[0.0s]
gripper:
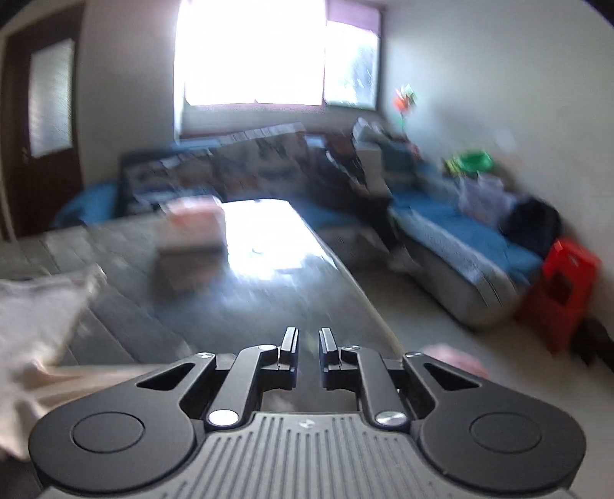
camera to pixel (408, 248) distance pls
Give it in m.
1.59 meters
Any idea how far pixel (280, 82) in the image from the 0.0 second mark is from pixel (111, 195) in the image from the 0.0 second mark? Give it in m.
1.93 meters
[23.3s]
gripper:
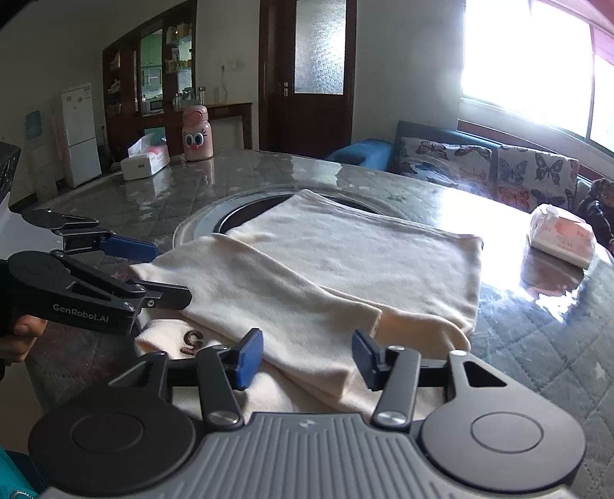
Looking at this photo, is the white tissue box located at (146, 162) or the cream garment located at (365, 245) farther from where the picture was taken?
the white tissue box
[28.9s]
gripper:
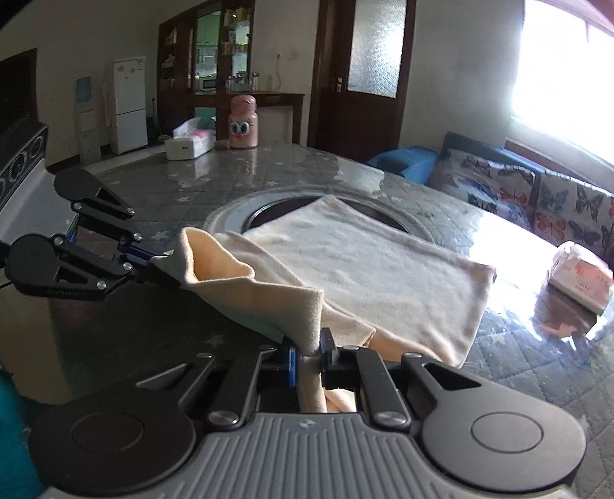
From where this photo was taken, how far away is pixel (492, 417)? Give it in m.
0.05 meters
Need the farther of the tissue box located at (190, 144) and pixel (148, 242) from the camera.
the tissue box located at (190, 144)
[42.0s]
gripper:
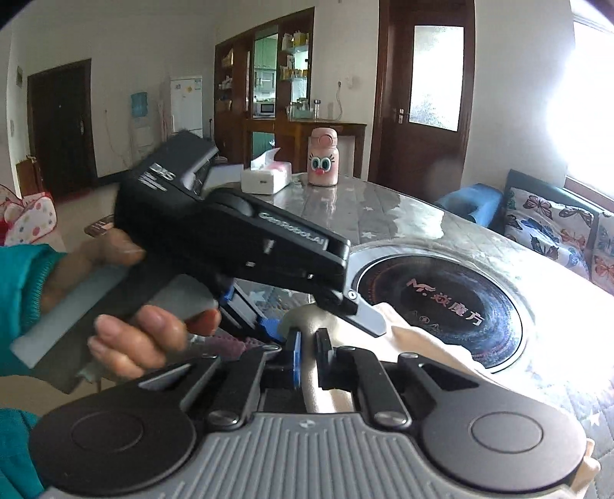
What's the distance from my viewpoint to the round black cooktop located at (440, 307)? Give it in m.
0.32 meters
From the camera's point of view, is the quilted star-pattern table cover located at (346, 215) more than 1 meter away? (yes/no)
no
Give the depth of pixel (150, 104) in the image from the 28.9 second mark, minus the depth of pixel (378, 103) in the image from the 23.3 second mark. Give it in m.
1.64 meters
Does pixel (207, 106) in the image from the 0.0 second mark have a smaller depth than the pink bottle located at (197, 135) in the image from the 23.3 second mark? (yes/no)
no
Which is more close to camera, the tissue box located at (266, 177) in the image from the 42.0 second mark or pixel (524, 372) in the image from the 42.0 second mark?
pixel (524, 372) in the image from the 42.0 second mark
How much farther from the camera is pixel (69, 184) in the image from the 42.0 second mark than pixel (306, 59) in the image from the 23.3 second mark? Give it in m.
0.94 meters
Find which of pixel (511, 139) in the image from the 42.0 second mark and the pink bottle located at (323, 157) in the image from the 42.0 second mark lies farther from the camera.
pixel (511, 139) in the image from the 42.0 second mark
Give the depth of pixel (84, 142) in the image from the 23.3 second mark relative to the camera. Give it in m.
2.73 meters
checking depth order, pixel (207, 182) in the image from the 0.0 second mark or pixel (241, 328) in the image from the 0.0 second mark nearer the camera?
pixel (241, 328) in the image from the 0.0 second mark
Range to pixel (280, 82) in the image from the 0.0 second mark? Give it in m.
2.37 meters
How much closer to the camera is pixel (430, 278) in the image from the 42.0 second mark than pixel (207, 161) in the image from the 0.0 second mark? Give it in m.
1.32 meters
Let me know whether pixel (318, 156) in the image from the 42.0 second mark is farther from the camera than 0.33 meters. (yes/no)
yes
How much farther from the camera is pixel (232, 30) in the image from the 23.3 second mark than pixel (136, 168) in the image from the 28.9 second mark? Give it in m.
1.30 meters
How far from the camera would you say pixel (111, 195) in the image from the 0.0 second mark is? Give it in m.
1.38 meters
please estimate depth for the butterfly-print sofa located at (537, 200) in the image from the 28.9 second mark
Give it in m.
1.28 meters
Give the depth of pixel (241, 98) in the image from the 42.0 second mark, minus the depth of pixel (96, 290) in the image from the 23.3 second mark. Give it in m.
3.55 meters
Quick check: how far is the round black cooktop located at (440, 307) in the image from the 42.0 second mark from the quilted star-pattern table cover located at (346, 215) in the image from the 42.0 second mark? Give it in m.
0.29 meters
